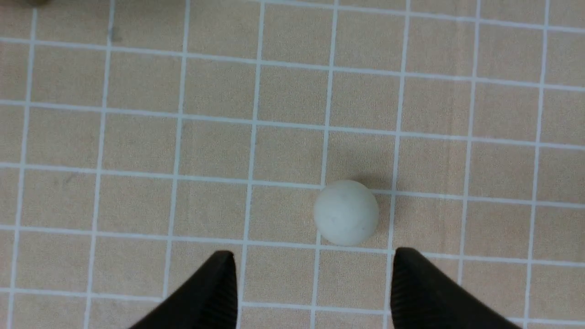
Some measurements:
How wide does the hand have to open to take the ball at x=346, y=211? Looks like 3.9 cm.
